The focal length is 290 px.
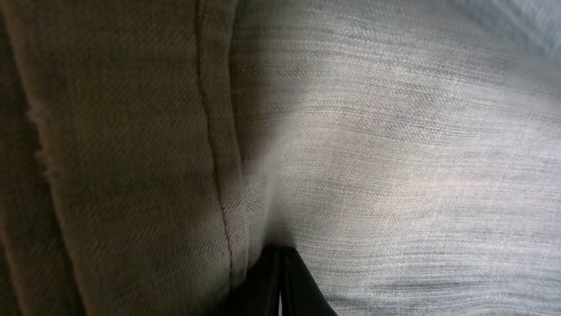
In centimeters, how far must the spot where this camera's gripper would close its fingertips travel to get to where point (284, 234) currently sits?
0.9

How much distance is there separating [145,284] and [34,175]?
0.113 feet

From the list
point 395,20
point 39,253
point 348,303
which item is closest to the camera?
point 39,253

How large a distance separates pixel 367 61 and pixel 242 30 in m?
0.039

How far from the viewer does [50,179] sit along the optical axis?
0.198 ft

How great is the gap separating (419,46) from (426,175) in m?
0.045

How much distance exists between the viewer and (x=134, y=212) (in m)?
0.067

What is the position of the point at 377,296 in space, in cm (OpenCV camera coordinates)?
(3.7, 5.3, 11.0)

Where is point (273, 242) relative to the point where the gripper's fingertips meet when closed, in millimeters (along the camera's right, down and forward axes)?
(-2, -6, 0)

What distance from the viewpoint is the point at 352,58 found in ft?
0.284

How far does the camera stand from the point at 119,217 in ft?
0.216

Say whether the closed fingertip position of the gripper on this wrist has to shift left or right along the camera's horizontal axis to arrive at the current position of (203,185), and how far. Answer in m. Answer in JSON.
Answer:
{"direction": "left", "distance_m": 0.019}

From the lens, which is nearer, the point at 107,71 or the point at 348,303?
the point at 107,71

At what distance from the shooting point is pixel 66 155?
61 mm

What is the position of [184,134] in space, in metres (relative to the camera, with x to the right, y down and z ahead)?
(-0.025, -0.006, 0.072)

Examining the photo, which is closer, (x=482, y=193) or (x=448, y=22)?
(x=448, y=22)

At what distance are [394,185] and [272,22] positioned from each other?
6.8 centimetres

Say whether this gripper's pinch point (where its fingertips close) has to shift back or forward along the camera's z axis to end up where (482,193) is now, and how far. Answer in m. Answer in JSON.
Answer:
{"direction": "forward", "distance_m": 0.019}

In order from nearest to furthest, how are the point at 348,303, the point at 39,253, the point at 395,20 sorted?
the point at 39,253 < the point at 395,20 < the point at 348,303

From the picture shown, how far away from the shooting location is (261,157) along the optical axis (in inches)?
3.38

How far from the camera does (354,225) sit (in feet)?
0.330

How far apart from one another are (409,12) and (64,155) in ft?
0.320

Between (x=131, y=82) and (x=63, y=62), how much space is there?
0.013 m

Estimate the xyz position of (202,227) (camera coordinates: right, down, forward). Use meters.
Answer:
(-0.021, 0.018, 0.074)

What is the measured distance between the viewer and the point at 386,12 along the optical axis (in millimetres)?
82

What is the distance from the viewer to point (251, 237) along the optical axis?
0.085 m

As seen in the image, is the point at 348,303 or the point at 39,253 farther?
the point at 348,303
